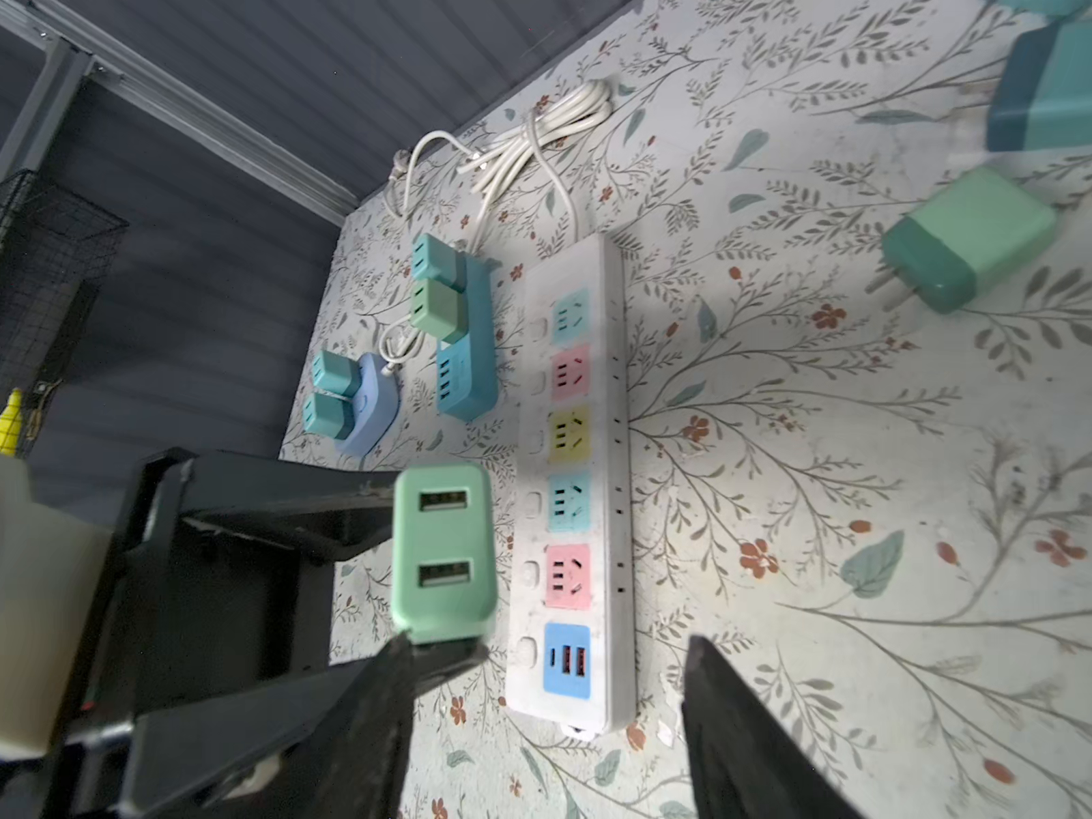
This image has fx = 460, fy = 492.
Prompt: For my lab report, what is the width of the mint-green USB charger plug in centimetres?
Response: 2.5 cm or so.

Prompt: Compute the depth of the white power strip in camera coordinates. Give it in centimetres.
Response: 30.7 cm, roughly.

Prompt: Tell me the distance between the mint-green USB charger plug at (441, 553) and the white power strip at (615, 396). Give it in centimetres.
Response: It's about 20.8 cm.

